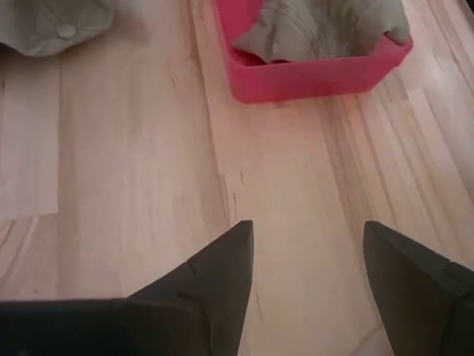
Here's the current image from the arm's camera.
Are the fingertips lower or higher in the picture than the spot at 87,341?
Higher.
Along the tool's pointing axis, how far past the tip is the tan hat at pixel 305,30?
8.5 in.
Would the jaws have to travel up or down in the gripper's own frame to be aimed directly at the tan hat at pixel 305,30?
Up.
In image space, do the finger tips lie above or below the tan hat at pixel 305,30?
Below.
